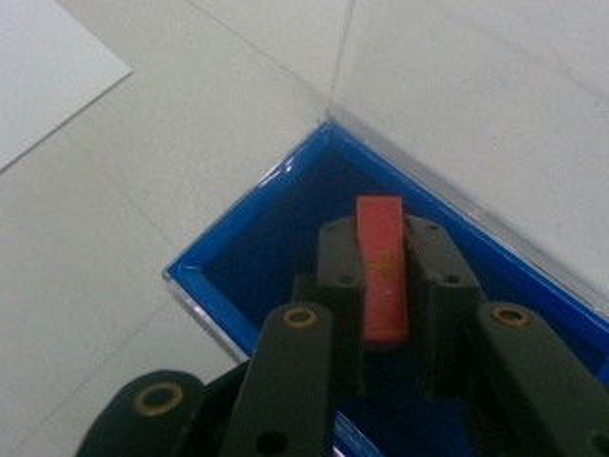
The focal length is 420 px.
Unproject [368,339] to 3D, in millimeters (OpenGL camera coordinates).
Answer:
(14, -24, -88)

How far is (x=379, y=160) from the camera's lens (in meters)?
0.150

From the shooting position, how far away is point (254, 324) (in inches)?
5.37

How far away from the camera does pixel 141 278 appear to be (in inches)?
6.56

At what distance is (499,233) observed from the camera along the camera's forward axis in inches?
5.95

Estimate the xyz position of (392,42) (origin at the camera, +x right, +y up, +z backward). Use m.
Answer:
(0.042, 0.088, -0.192)

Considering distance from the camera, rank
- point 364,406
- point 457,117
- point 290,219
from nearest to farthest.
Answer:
point 364,406, point 290,219, point 457,117

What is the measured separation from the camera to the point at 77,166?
0.628 ft

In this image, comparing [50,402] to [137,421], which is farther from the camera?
[50,402]

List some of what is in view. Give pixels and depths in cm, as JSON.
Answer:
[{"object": "block", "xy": [381, 267], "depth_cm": 9.3}]

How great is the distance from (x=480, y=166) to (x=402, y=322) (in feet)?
0.330

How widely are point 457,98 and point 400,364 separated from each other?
11.7 centimetres

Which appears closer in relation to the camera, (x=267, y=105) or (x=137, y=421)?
(x=137, y=421)

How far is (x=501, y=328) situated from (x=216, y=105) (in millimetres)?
164

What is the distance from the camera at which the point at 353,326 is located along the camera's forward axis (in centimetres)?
7.8

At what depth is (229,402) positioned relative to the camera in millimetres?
66

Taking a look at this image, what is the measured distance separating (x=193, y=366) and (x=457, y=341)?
0.348 ft

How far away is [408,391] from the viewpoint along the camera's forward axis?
4.79 inches
